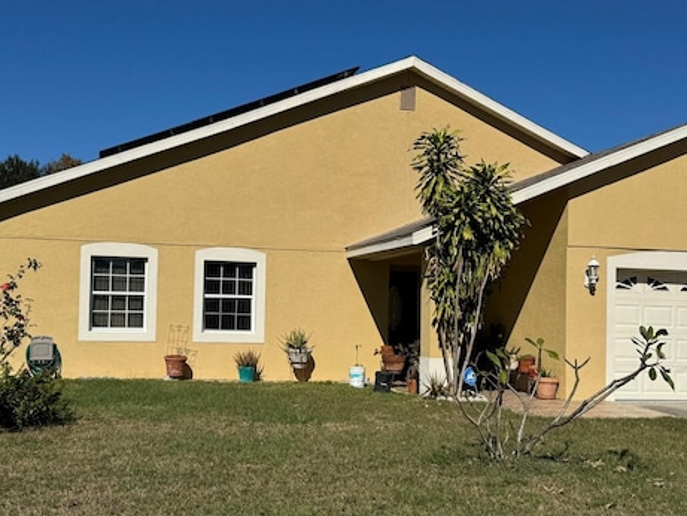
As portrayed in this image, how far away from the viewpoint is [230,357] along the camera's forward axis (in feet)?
54.1

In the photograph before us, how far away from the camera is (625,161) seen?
1424 cm

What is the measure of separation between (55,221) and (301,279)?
481 cm

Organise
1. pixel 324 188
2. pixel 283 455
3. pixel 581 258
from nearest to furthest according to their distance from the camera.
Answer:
pixel 283 455 < pixel 581 258 < pixel 324 188

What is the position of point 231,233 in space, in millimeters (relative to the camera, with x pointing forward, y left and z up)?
(16609, 2217, 486)

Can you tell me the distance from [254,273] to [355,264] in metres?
2.13

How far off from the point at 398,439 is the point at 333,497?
2.99 meters

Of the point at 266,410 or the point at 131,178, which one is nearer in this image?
the point at 266,410

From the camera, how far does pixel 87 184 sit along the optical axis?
15.9 metres

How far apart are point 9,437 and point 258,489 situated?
3800 millimetres

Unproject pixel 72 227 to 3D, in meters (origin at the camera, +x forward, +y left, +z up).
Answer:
(15.77, 5.08, 0.57)

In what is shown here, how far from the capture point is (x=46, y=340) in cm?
1347

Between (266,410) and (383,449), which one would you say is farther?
(266,410)

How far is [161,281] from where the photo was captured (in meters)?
16.1

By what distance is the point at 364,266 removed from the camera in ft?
57.3

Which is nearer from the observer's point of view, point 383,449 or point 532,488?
point 532,488

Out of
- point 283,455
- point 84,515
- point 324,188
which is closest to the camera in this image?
point 84,515

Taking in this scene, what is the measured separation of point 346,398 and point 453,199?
148 inches

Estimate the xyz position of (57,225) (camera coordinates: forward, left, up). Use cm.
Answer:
(1570, 533, 59)

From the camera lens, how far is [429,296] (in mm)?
14480

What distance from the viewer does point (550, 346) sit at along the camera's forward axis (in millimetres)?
14531

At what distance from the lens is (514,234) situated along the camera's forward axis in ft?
46.4

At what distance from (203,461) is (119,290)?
857cm
